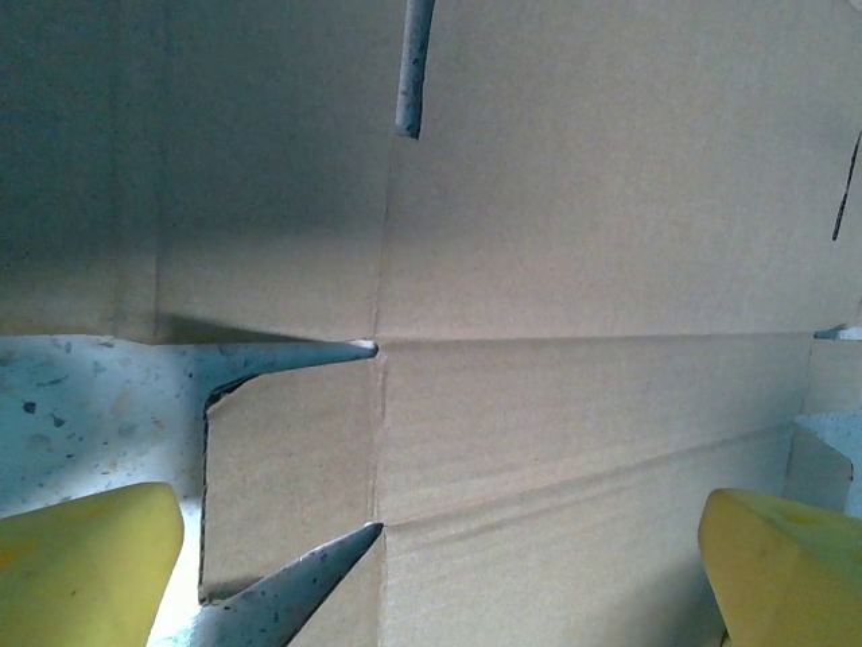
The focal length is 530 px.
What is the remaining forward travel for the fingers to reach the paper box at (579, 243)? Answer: 3.9 inches
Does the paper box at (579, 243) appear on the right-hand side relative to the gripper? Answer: yes
